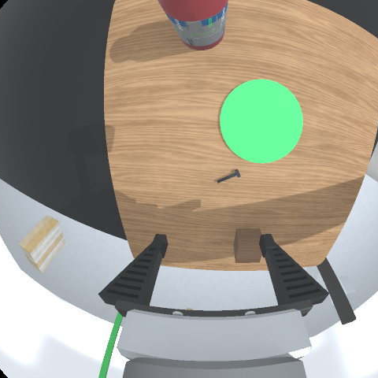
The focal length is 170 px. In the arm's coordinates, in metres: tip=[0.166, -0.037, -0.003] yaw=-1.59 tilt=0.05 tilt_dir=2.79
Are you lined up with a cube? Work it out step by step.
Cube: at (247, 245)
Spot straight below the gripper: (214, 186)
Error right in the picture ≈ 0.042 m
Error up in the picture ≈ -0.068 m
Picture right, in the arm's axes = (cos(yaw), sin(yaw)) = (cos(-1.59), sin(-1.59)) = (-0.019, -1.000)
Picture up, in the arm's axes = (-sin(yaw), cos(yaw)) = (1.000, -0.019)
Move = error right × picture right + error up × picture up = 0.042 × (-0.019, -1.000) + (-0.068) × (1.000, -0.019) = (-0.069, -0.041) m
Goal = tip + move = (0.166, -0.037) + (-0.069, -0.041) = (0.097, -0.078) m
Length of the move = √((-0.069)² + (-0.041)²) = 0.080 m
Lined up (within 0.02 m)? 0.080 ≥ 0.02, so no
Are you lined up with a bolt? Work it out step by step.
Bolt: at (230, 176)
Spot straight below the gripper: (214, 186)
Error right in the picture ≈ 0.018 m
Error up in the picture ≈ 0.015 m
Picture right, in the arm's axes = (cos(yaw), sin(yaw)) = (cos(-1.59), sin(-1.59)) = (-0.019, -1.000)
Picture up, in the arm's axes = (-sin(yaw), cos(yaw)) = (1.000, -0.019)
Move = error right × picture right + error up × picture up = 0.018 × (-0.019, -1.000) + 0.015 × (1.000, -0.019) = (0.015, -0.018) m
Goal = tip + move = (0.166, -0.037) + (0.015, -0.018) = (0.181, -0.055) m
Length of the move = √(0.015² + (-0.018)²) = 0.023 m
Lined up (within 0.02 m)? 0.023 ≥ 0.02, so no
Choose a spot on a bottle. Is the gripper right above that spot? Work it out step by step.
Bottle: at (197, 21)
Spot straight below the gripper: (214, 186)
Error right in the picture ≈ -0.011 m
Error up in the picture ≈ 0.159 m
Picture right, in the arm's axes = (cos(yaw), sin(yaw)) = (cos(-1.59), sin(-1.59)) = (-0.019, -1.000)
Picture up, in the arm's axes = (-sin(yaw), cos(yaw)) = (1.000, -0.019)
Move = error right × picture right + error up × picture up = -0.011 × (-0.019, -1.000) + 0.159 × (1.000, -0.019) = (0.159, 0.008) m
Goal = tip + move = (0.166, -0.037) + (0.159, 0.008) = (0.325, -0.029) m
Length of the move = √(0.159² + 0.008²) = 0.159 m
Lined up (within 0.02 m)? 0.159 ≥ 0.02, so no
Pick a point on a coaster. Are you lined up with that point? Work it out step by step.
Coaster: at (261, 120)
Spot straight below the gripper: (214, 186)
Error right in the picture ≈ 0.049 m
Error up in the picture ≈ 0.081 m
Picture right, in the arm's axes = (cos(yaw), sin(yaw)) = (cos(-1.59), sin(-1.59)) = (-0.019, -1.000)
Picture up, in the arm's axes = (-sin(yaw), cos(yaw)) = (1.000, -0.019)
Move = error right × picture right + error up × picture up = 0.049 × (-0.019, -1.000) + 0.081 × (1.000, -0.019) = (0.080, -0.051) m
Goal = tip + move = (0.166, -0.037) + (0.080, -0.051) = (0.246, -0.088) m
Length of the move = √(0.080² + (-0.051)²) = 0.095 m
Lined up (within 0.02 m)? 0.095 ≥ 0.02, so no
